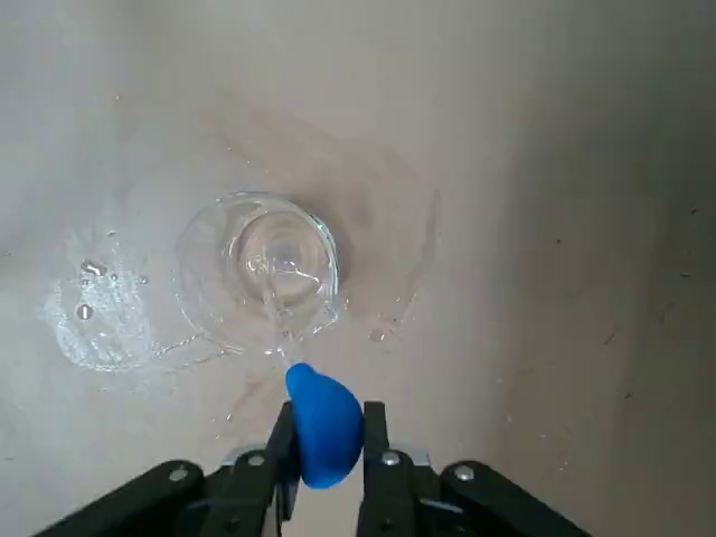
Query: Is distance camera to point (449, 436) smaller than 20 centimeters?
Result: No
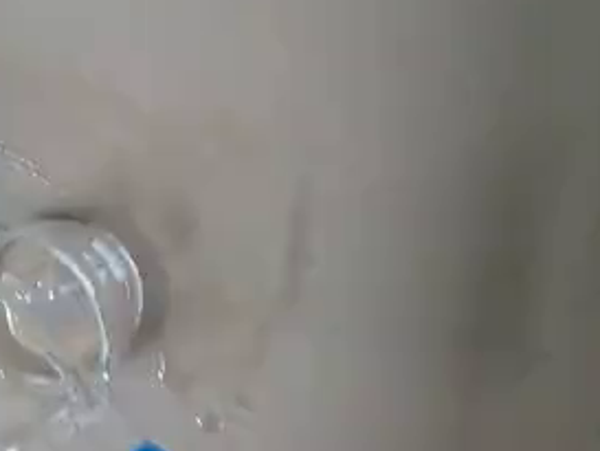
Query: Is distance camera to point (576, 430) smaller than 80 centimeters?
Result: Yes
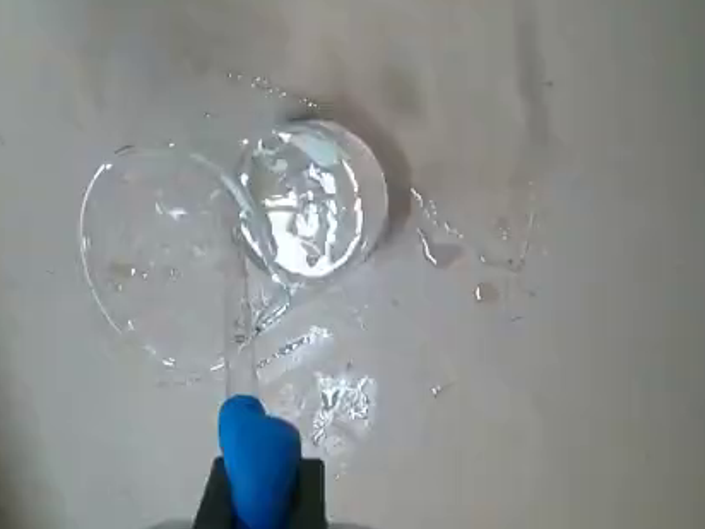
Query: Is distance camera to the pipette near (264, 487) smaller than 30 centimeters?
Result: Yes
